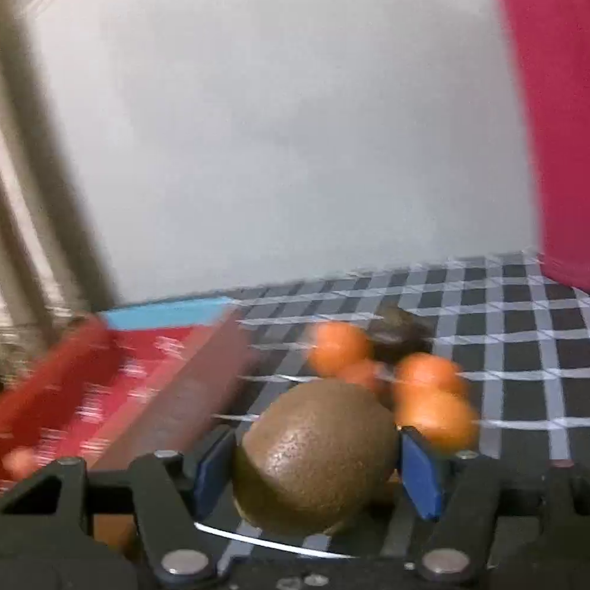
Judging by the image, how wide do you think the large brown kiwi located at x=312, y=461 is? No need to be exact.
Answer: ~2 in
